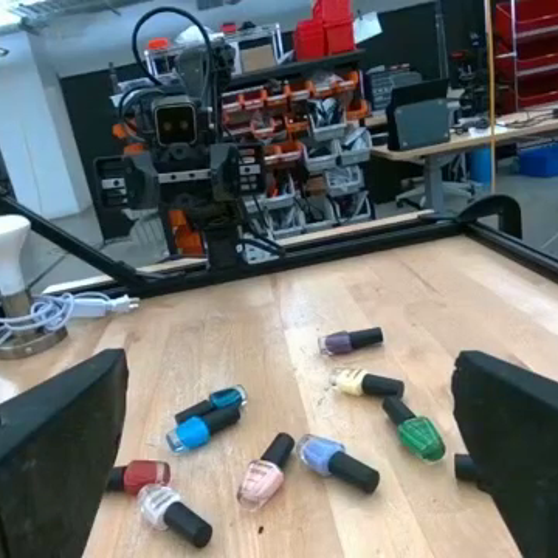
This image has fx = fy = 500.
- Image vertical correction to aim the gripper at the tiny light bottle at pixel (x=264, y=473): down
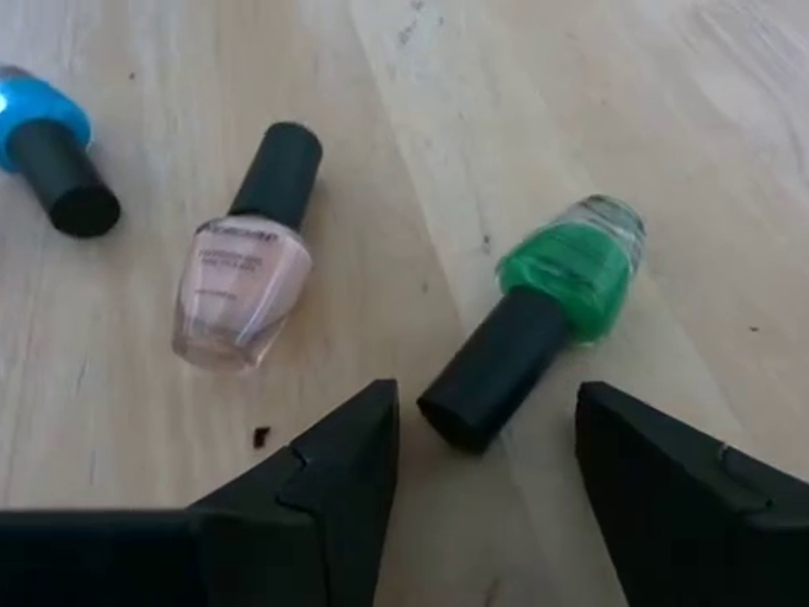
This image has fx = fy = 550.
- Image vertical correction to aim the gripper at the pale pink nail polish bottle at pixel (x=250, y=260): up
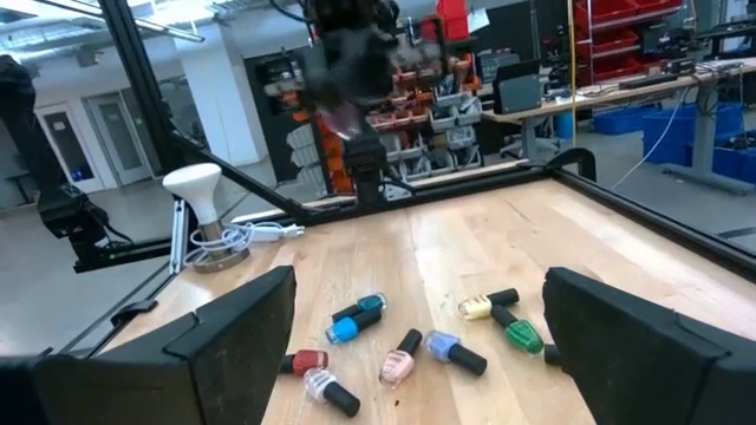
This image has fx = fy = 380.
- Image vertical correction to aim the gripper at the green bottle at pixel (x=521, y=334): down
